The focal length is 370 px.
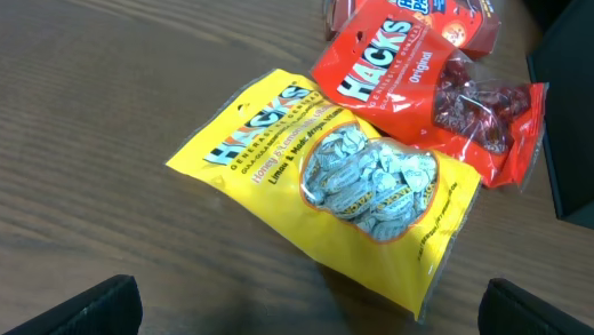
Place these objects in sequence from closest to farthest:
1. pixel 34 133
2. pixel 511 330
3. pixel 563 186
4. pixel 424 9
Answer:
pixel 511 330 → pixel 34 133 → pixel 563 186 → pixel 424 9

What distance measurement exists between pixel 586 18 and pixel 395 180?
223 mm

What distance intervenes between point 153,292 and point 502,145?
22.5 centimetres

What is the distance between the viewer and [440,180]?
0.204 m

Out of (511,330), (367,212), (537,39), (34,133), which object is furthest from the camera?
(537,39)

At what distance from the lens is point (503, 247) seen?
0.744 ft

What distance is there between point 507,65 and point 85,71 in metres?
0.349

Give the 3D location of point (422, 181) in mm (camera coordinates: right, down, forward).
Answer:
(67, 7, 196)

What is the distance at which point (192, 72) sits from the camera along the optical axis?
273 millimetres

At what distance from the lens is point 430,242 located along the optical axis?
0.182m

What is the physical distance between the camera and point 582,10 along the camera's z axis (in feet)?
0.918

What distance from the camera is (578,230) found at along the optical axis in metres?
0.242

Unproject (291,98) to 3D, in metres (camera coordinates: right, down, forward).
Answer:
(-0.003, -0.043, 0.236)

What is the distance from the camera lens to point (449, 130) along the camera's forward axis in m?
0.237

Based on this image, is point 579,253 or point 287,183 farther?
point 579,253

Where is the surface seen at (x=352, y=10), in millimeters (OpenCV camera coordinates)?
(42, -119, 279)

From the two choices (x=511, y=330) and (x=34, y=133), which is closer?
(x=511, y=330)

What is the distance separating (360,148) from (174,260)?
0.115 metres

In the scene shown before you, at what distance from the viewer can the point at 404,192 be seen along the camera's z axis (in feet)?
0.622

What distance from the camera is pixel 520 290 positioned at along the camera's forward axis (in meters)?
0.082

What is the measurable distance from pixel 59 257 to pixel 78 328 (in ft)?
0.462

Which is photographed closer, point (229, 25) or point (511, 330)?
point (511, 330)
